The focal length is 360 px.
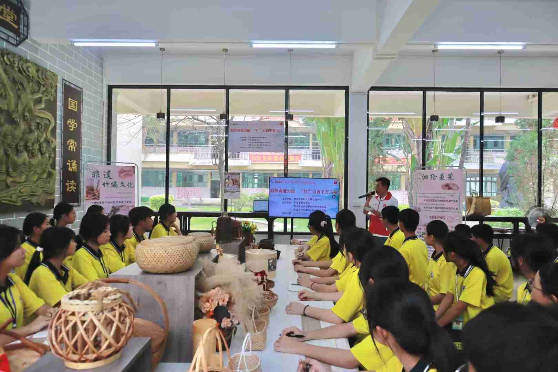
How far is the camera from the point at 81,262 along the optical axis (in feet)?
8.35

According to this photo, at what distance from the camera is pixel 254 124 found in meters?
5.86

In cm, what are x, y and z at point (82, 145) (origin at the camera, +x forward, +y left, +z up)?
(511, 280, 58)

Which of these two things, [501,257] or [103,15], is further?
[103,15]

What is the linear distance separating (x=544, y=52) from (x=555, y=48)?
4.95 feet

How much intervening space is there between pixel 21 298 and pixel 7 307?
0.16 m

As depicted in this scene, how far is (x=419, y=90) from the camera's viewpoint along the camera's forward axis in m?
5.88

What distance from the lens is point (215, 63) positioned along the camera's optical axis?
228 inches

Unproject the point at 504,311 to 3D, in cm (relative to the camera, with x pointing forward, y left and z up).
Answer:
(64, -40, -22)

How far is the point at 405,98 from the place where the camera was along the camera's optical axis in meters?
5.92

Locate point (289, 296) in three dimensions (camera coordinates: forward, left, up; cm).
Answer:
(231, -7, -71)

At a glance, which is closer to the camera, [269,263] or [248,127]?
[269,263]

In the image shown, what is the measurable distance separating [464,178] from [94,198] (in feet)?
15.6

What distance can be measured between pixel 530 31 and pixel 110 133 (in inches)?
233

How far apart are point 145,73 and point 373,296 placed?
5.66 m

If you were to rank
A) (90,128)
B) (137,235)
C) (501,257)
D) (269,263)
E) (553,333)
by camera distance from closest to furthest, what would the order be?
(553,333)
(269,263)
(501,257)
(137,235)
(90,128)

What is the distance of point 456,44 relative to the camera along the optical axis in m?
3.92

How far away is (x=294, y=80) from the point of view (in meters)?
5.74

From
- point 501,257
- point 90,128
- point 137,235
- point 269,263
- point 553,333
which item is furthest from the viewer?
point 90,128

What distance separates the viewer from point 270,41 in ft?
13.0

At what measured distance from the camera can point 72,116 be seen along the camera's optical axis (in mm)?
4828

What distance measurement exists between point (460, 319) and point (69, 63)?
17.4 feet

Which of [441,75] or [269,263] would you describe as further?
[441,75]
